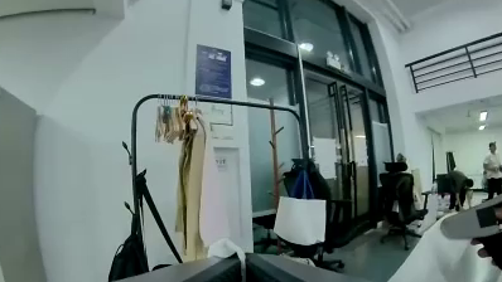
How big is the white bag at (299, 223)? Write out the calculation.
Actual span ≈ 29.1 cm
Edges: (298, 245), (302, 199)
Span in pixels = √((302 − 298)² + (245 − 199)²) = 46 px
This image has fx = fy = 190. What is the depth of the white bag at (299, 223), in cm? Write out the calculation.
Distance from the camera = focal length × actual span ÷ span in pixels = 190 × 29.1 ÷ 46 = 120.2 cm
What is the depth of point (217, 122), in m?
1.464
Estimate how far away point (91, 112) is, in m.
1.081
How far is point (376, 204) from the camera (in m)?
3.003
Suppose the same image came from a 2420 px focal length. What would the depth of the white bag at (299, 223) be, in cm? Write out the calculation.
Distance from the camera = focal length × actual span ÷ span in pixels = 2420 × 29.1 ÷ 46 = 1530.9 cm
